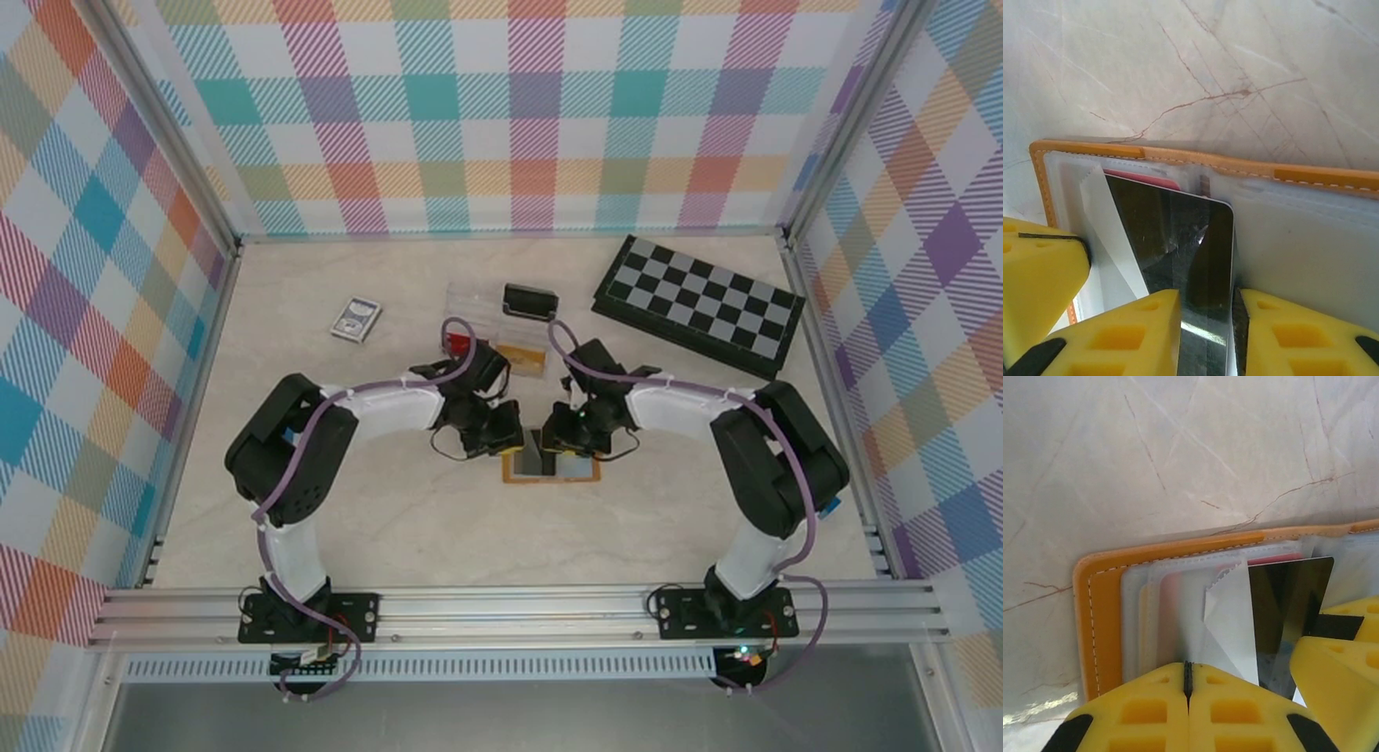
Find the depth of the glossy dark credit card at pixel 1183,234. Give it in m. Return JSON.
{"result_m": 0.090}
Give me the range from the camera to the pink-red card at pixel 1149,179. Give it in m. Return JSON.
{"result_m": 0.092}
Which is closer: the spot at pixel 1266,28, the spot at pixel 1046,81? Return JSON.
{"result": "spot at pixel 1266,28"}
Depth estimate for the spot at pixel 1338,173, please. Give it in m. Return JSON.
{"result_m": 0.067}
Depth reading at the spot at pixel 1149,234? Give it in m. Return JSON.
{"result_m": 0.098}
Is the camera more than 0.042 m away from the spot at pixel 1117,138? Return JSON.
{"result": true}
Camera distance of the spot at pixel 1201,83? Give it in m. Return JSON.
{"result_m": 0.079}
What's the straight distance from the pink-red card at pixel 1149,179 over to the glossy dark credit card at pixel 1183,234? Give it in m. Return JSON.
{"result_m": 0.019}
